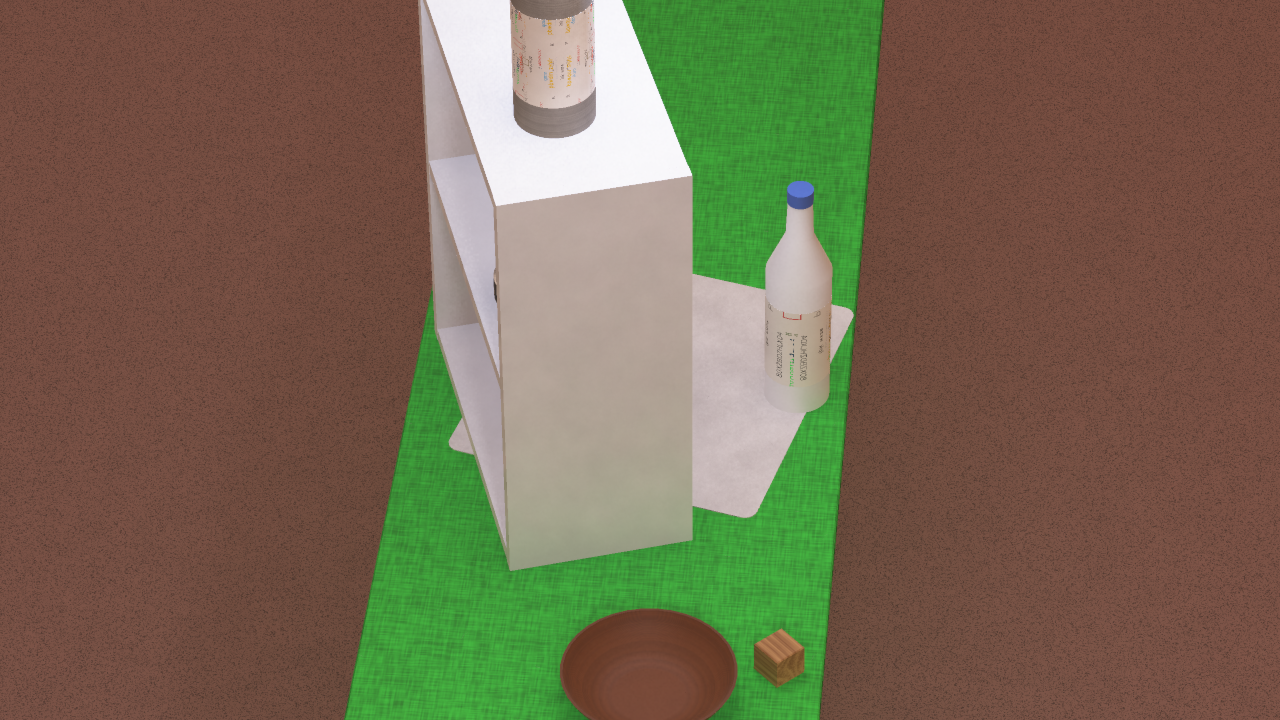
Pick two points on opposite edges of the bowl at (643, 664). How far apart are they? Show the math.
Actual size ≈ 18.9 cm
Edge pixels: (560, 664), (736, 664)
Size in pixels = 736 - 560 = 176 px
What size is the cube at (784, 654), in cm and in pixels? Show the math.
Actual size ≈ 5.5 cm
Edge pixels: (757, 671), (800, 645)
Size in pixels = √((800 - 757)² + (671 - 645)²) = 50 px
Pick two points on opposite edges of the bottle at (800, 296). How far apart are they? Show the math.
Actual size ≈ 7.5 cm
Edge pixels: (765, 296), (831, 297)
Size in pixels = √((831 - 765)² + (297 - 296)²) = 66 px
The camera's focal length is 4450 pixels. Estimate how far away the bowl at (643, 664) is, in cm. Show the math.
Depth = focal length · actual size / size in pixels = 4450 · 18.9 / 176 = 477.9 cm
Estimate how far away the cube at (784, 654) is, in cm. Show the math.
Depth = focal length · actual size / size in pixels = 4450 · 5.5 / 50 = 489.5 cm
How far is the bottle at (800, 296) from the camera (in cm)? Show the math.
Depth = focal length · actual size / size in pixels = 4450 · 7.5 / 66 = 505.7 cm
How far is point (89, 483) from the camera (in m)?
6.088
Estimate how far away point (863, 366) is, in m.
6.260
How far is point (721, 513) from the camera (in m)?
5.018
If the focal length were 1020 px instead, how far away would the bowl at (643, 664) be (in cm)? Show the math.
Depth = focal length · actual size / size in pixels = 1020 · 18.9 / 176 = 109.5 cm
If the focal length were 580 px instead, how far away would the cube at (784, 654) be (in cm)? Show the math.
Depth = focal length · actual size / size in pixels = 580 · 5.5 / 50 = 63.8 cm
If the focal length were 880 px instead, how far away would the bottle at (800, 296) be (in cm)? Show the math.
Depth = focal length · actual size / size in pixels = 880 · 7.5 / 66 = 100.0 cm
